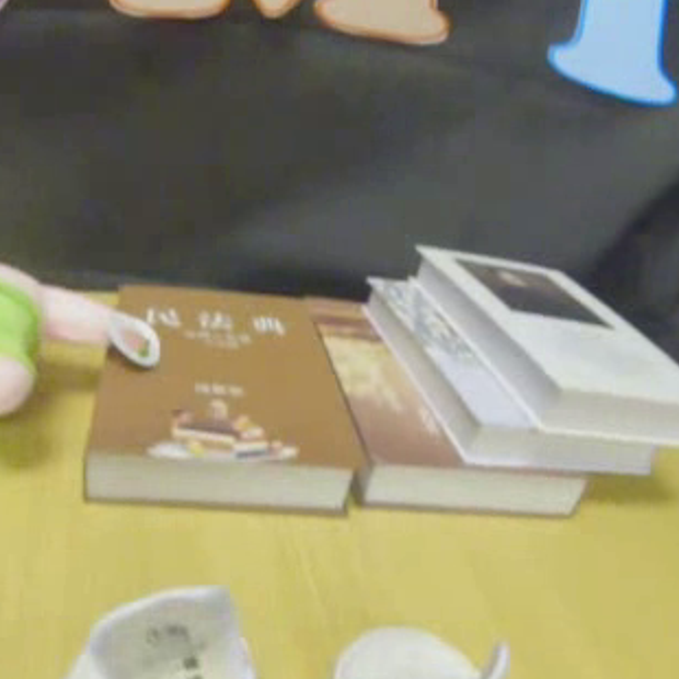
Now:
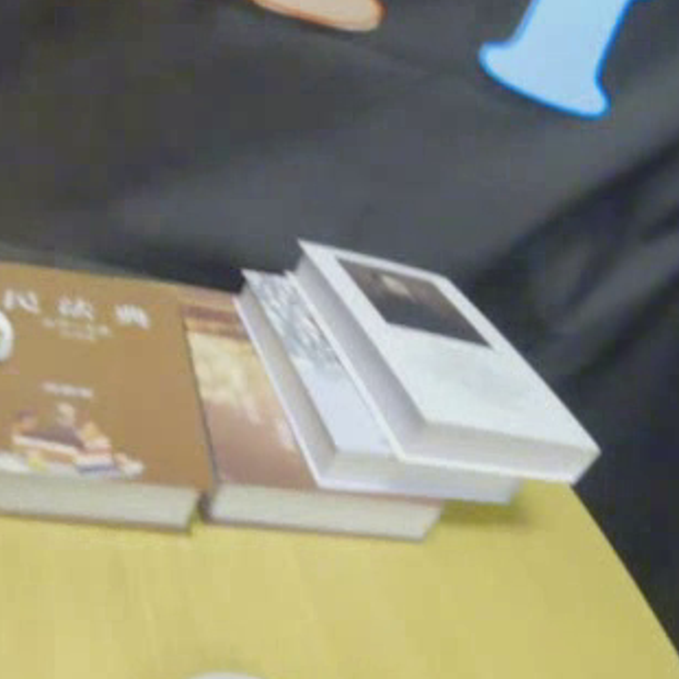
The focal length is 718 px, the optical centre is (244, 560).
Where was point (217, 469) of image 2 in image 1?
[368, 452]
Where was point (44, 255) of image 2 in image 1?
[177, 281]
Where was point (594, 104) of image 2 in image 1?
[664, 92]
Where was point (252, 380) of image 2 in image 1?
[390, 375]
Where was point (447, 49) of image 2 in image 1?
[517, 54]
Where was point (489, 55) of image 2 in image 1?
[557, 56]
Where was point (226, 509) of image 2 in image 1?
[379, 491]
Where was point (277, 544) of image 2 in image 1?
[431, 524]
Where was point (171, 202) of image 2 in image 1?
[289, 224]
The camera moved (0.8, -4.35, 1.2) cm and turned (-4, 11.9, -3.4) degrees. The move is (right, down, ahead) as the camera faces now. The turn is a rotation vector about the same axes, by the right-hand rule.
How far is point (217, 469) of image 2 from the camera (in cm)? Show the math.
Same point in image 1: (368, 452)
Lens distortion: too large to triangulate
Depth by eye ≈ 43.5 cm
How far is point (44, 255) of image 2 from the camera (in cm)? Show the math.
Same point in image 1: (177, 281)
Lens distortion: too large to triangulate
Depth by eye ≈ 72.0 cm
